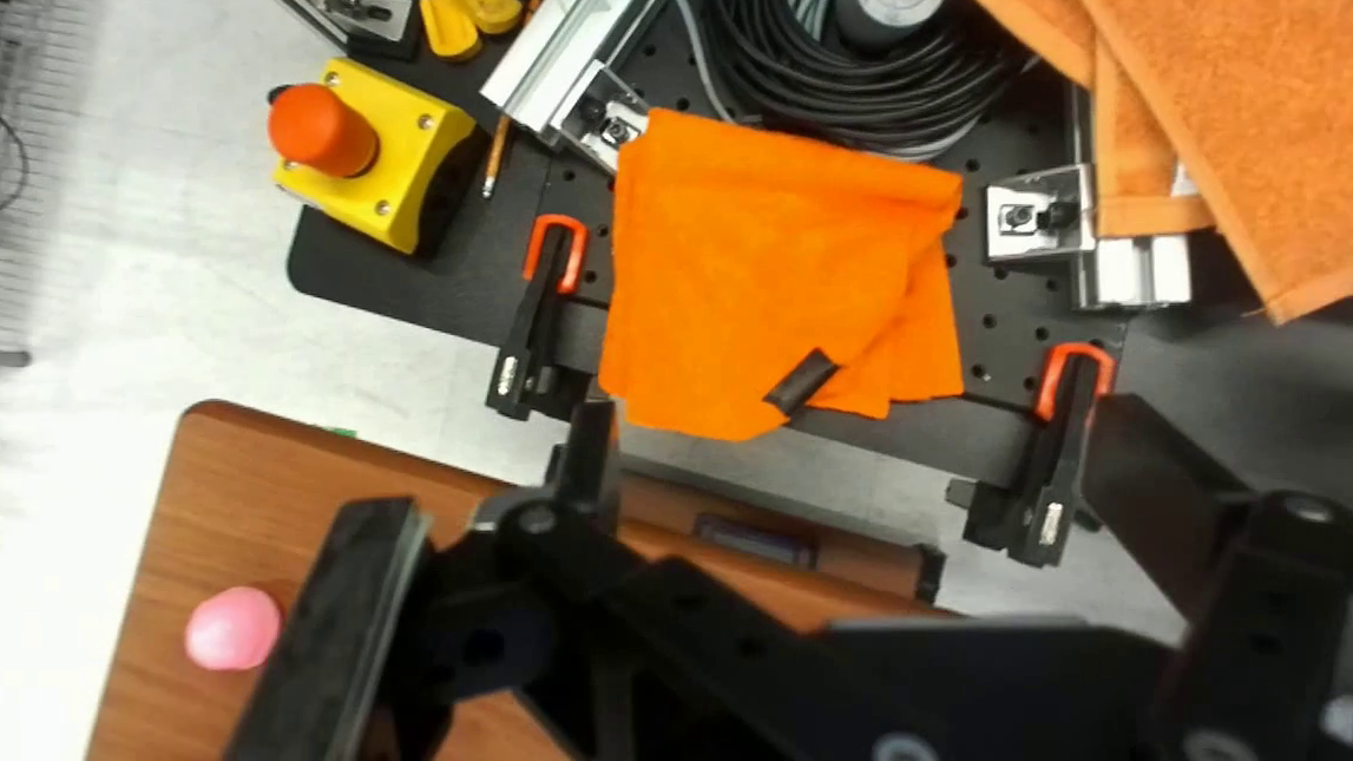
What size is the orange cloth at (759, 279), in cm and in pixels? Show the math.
Physical size ≈ 16.8 cm
Endpoints: (615, 268), (950, 295)
Size in pixels = √((950 − 615)² + (295 − 268)²) = 336 px
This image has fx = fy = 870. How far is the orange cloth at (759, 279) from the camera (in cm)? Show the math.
Depth = focal length × physical size / size in pixels = 870 × 16.8 / 336 = 43.5 cm
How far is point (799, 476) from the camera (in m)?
1.22
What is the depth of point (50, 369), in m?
1.39
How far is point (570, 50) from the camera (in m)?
0.43
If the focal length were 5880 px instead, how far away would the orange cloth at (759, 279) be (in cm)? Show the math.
Depth = focal length × physical size / size in pixels = 5880 × 16.8 / 336 = 294.0 cm
